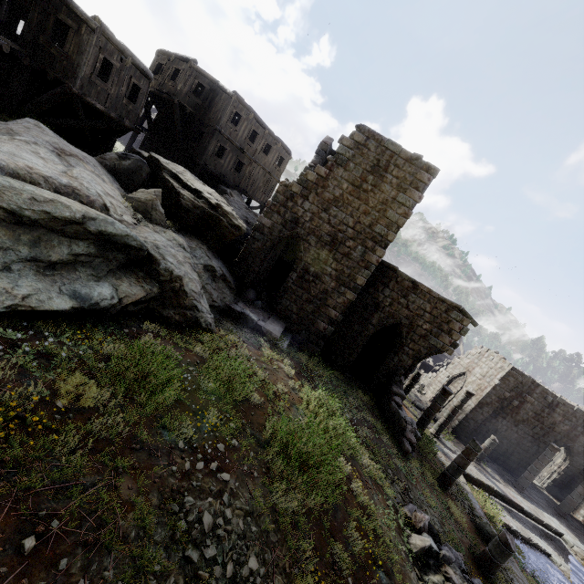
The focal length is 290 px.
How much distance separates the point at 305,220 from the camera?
14031 mm

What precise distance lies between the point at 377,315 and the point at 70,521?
1419 centimetres

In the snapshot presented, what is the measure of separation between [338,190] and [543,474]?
92.2ft

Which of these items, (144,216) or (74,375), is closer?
(74,375)

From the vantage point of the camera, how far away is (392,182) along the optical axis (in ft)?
43.8

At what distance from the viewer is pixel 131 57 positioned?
579 inches

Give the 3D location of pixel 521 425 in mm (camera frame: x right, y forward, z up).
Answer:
(17524, 22297, -10208)

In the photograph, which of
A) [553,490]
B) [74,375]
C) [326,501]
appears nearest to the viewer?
[74,375]

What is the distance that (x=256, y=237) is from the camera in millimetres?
14422

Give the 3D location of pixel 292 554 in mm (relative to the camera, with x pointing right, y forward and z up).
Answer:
(7, 4453, -4001)

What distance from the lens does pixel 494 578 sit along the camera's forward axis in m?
9.74

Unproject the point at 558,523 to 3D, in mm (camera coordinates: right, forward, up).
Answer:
(16239, 17766, -14074)

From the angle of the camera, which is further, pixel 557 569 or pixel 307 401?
pixel 557 569

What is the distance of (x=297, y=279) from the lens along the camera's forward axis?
1447 cm

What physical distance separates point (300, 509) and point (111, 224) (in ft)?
24.4

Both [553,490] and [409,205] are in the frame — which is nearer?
[409,205]

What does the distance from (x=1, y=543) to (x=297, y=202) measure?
1342cm

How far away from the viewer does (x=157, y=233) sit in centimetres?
1020

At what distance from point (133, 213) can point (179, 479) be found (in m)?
9.06

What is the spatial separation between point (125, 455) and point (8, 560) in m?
1.52

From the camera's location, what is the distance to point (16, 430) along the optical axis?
3.46m

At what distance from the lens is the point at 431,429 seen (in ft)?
66.3

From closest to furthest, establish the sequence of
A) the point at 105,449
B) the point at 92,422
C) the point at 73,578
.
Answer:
1. the point at 73,578
2. the point at 105,449
3. the point at 92,422
